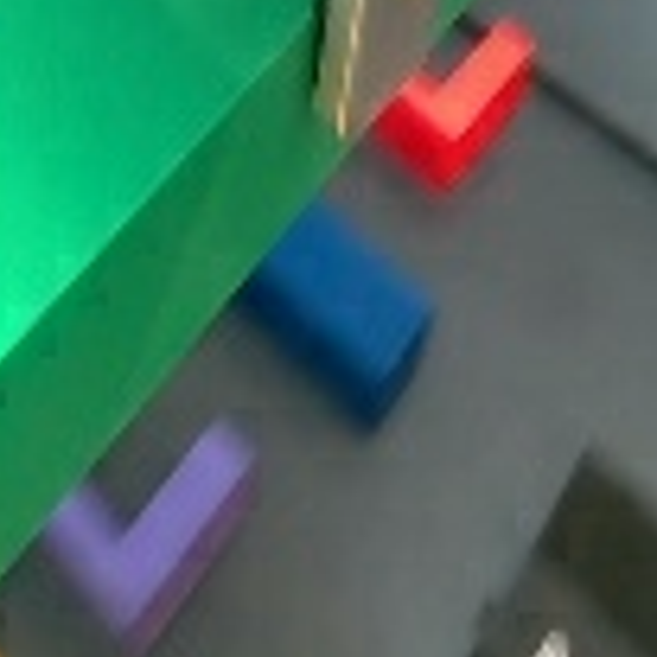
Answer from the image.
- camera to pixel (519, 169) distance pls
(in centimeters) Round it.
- 51 centimeters
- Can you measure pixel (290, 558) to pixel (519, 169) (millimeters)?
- 195 millimeters
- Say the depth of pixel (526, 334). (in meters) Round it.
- 0.47 meters
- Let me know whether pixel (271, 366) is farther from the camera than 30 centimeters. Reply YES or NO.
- YES
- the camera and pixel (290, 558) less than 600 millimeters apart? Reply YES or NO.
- YES
